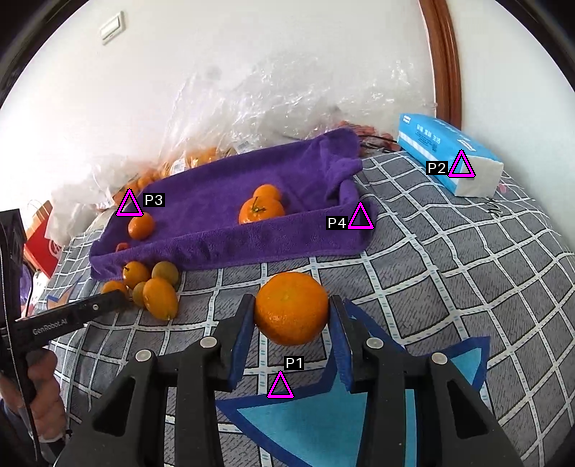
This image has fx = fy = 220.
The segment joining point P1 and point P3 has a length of 52.6 centimeters.
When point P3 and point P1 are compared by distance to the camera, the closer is point P1.
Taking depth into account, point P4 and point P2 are 13.4 centimeters apart.
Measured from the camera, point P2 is 17.1 centimeters away.
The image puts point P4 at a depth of 18.1 centimeters.
